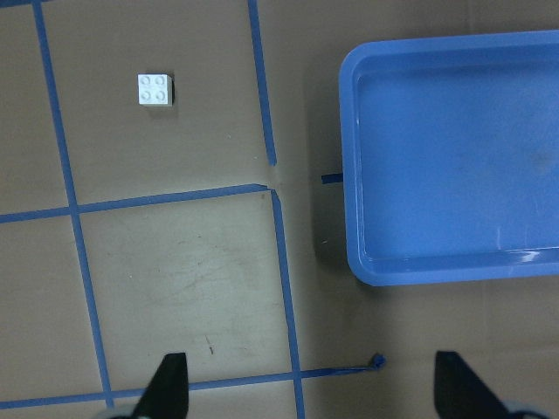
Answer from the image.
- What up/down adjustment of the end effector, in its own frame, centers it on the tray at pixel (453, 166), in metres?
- It's 0.076 m up in the gripper's frame.
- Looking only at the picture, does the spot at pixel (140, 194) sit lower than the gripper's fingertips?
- No.
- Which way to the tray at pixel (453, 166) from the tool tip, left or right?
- Right for the tray at pixel (453, 166).
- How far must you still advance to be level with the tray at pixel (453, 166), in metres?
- Still 0.319 m.
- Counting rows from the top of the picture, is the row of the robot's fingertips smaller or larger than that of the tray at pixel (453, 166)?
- The row number is larger for the robot's fingertips.
